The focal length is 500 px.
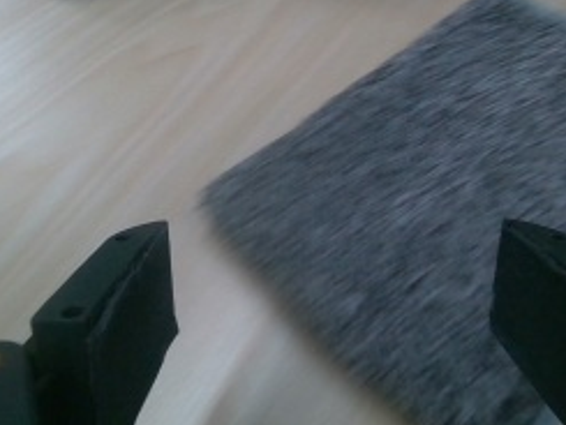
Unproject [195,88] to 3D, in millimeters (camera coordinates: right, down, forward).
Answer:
(-36, -50, 205)

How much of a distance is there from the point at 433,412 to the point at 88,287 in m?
0.101

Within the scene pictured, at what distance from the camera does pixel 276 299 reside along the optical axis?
0.153 metres

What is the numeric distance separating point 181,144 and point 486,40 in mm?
145

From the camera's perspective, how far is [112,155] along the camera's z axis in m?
0.184

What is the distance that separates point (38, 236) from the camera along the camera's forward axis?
0.164 metres

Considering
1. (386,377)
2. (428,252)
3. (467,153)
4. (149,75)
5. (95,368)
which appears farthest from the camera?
(149,75)

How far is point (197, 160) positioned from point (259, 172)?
2.4 cm

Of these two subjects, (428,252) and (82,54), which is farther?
(82,54)

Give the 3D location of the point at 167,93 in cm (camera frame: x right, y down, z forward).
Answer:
(-4.7, -4.8, 20.4)

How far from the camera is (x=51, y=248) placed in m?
0.162

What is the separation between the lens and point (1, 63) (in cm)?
21.3

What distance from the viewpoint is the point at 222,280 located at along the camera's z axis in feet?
0.511

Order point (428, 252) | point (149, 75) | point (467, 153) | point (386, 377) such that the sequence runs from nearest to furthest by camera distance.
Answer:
point (386, 377) < point (428, 252) < point (467, 153) < point (149, 75)

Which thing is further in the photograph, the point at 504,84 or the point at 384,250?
the point at 504,84

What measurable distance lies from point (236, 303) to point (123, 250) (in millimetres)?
70

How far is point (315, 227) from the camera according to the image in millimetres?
165

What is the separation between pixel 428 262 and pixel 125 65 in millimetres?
147

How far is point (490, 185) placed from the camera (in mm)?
178

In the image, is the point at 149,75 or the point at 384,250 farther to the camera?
the point at 149,75

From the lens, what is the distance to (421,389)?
0.137 m

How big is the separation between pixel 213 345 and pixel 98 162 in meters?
0.083

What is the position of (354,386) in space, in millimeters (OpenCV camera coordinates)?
(20, 48, 138)
